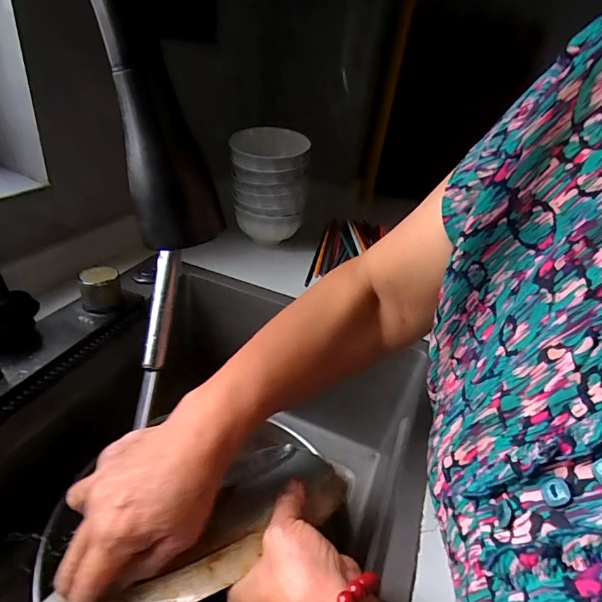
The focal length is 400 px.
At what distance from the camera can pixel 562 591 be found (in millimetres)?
160

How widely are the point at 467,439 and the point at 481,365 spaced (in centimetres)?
4.5

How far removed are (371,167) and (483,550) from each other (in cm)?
95.9

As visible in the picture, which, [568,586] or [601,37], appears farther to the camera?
[601,37]

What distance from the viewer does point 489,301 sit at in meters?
0.250

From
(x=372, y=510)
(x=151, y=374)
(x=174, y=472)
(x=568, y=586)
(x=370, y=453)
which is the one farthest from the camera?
(x=370, y=453)

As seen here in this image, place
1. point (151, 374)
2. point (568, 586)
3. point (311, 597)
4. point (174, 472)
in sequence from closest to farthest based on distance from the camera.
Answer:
1. point (568, 586)
2. point (311, 597)
3. point (174, 472)
4. point (151, 374)

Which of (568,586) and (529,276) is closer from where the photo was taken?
(568,586)

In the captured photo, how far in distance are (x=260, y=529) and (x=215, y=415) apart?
93 mm

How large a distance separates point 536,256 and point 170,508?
0.854 feet

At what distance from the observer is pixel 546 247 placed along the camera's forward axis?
218 millimetres

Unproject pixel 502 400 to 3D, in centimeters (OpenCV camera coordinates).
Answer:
(10.4, 5.1, 21.1)

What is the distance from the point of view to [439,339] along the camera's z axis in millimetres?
279

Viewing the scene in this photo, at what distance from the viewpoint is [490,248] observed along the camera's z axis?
9.29 inches

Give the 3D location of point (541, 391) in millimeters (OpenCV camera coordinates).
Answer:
(115, 43, 194)

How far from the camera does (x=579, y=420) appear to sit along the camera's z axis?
0.583 ft

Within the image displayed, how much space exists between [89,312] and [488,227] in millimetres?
447

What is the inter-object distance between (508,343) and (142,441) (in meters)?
0.247

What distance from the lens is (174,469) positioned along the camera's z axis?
0.257 meters

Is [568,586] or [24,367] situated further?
[24,367]

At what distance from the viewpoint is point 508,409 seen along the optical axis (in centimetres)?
20.9

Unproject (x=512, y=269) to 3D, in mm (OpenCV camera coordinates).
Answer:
(122, -19, 236)

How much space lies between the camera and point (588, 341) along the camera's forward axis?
0.584 ft
